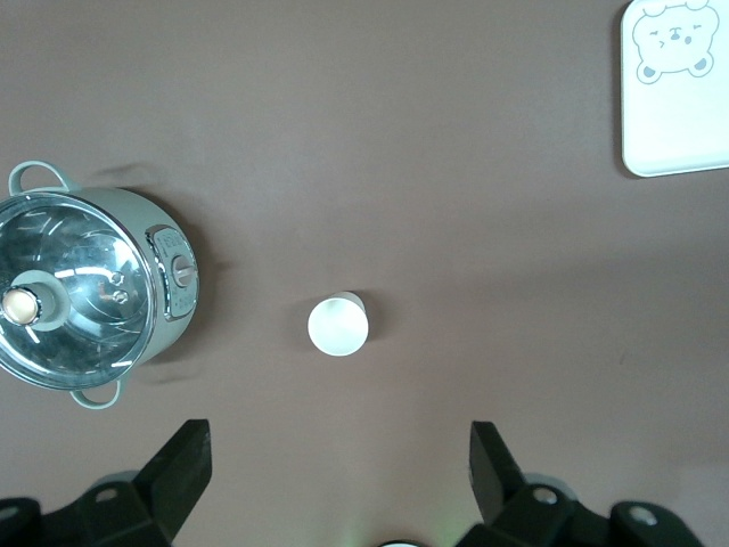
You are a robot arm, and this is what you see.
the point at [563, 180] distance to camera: 593 mm
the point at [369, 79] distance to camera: 581 mm
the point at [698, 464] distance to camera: 659 mm
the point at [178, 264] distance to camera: 553 mm
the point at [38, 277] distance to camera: 480 mm
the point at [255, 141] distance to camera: 603 mm
